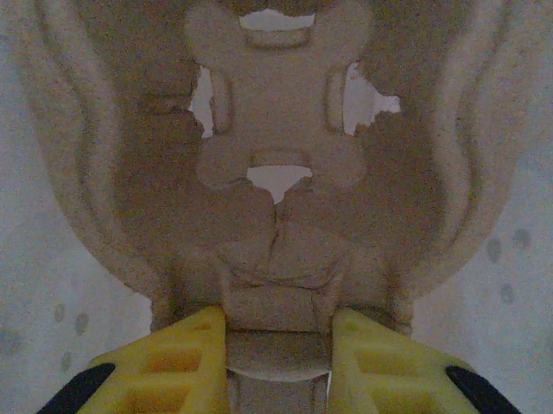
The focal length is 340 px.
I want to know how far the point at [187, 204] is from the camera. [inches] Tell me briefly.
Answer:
3.9 inches.
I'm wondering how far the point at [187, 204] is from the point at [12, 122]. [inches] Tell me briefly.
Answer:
It comes to 7.7 inches.
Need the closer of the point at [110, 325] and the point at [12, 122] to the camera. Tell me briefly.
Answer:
The point at [12, 122].
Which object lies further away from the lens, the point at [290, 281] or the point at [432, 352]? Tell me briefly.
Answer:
The point at [290, 281] is farther.
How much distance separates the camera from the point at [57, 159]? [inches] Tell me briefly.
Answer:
It's about 2.9 inches away.
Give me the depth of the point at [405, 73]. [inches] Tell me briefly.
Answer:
Its depth is about 3.2 inches.
